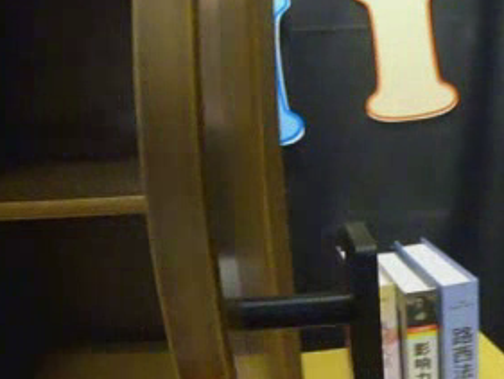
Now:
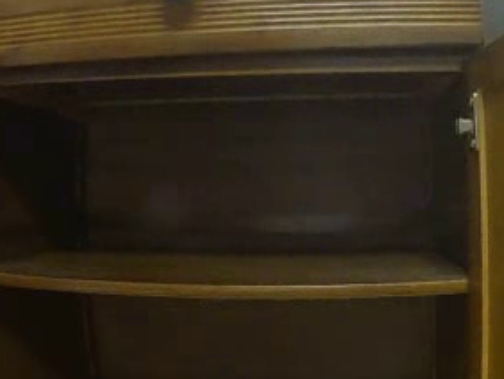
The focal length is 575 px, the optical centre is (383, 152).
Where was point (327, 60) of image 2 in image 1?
out of view
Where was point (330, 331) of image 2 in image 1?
[148, 256]
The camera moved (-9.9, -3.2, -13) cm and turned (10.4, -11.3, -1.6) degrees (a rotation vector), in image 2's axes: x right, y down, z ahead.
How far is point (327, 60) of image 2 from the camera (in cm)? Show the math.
Same point in image 1: out of view, so can't triangulate
Estimated depth: about 51.9 cm
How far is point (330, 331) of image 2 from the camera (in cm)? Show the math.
Same point in image 1: (148, 256)
Lens distortion: too large to triangulate
Estimated depth: about 87.2 cm
